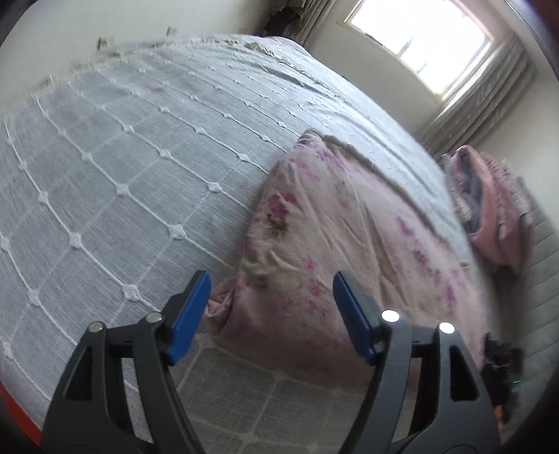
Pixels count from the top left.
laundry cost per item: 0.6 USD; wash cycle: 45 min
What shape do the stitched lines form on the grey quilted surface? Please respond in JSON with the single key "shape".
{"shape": "diamond"}
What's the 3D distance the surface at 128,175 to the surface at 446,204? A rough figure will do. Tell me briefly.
Roughly 1165 mm.
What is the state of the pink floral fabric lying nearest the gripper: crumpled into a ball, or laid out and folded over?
Laid out and folded over
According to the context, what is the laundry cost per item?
The laundry cost per item is 0.6 USD.
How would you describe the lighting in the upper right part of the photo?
A bright, overexposed light source is visible in the upper right.
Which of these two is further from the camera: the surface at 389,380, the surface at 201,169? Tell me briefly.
It's the surface at 201,169.
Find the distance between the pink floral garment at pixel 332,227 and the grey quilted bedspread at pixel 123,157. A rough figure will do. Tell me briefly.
Close to 234 mm.
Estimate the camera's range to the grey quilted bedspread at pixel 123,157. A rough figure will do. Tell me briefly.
It's 194 mm away.
